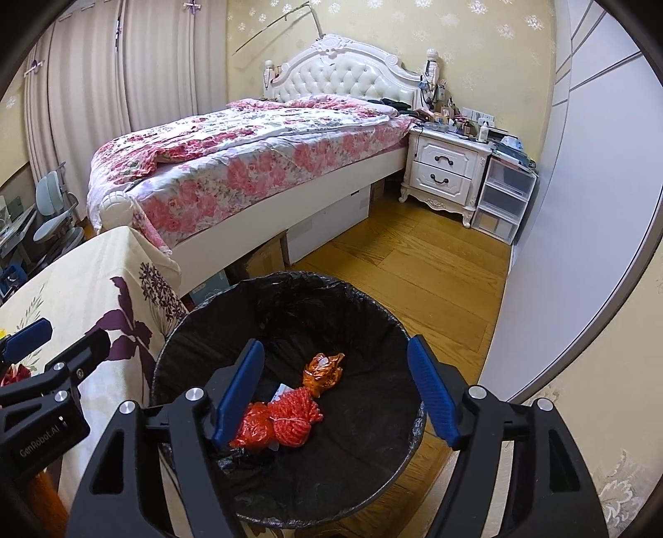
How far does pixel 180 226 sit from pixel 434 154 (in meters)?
1.443

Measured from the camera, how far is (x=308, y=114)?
1120 millimetres

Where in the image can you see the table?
[75,285]

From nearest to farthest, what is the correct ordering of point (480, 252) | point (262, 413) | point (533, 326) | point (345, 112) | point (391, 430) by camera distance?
point (391, 430)
point (262, 413)
point (533, 326)
point (345, 112)
point (480, 252)

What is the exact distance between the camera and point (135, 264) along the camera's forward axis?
0.866ft

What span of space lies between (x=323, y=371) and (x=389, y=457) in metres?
0.153

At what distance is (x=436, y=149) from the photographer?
1335mm

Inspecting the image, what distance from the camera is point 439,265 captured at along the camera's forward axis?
48.04 inches

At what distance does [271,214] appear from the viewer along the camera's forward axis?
0.869 m

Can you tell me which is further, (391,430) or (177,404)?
(391,430)

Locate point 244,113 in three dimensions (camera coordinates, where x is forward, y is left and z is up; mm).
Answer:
(1529, 680, 1243)

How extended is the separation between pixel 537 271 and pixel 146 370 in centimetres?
94.9

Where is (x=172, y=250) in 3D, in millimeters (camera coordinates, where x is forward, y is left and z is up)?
(607, 457, 81)

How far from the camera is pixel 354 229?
142.6 cm

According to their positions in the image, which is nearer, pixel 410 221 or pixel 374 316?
pixel 374 316

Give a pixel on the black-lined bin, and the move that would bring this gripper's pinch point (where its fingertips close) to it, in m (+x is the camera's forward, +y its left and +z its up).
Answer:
(265, 298), offset (0.174, 0.086, 0.013)

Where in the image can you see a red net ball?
[296,418]

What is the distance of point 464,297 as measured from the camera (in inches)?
41.58

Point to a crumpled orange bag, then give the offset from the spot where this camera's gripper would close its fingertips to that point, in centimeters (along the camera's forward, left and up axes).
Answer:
(323, 372), offset (17.9, 1.6, -8.3)

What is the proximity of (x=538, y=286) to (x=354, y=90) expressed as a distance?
6.589ft

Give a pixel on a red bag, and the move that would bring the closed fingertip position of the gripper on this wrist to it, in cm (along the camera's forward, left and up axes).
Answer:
(255,428), offset (11.4, 9.2, -13.4)

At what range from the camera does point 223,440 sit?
6.1 cm
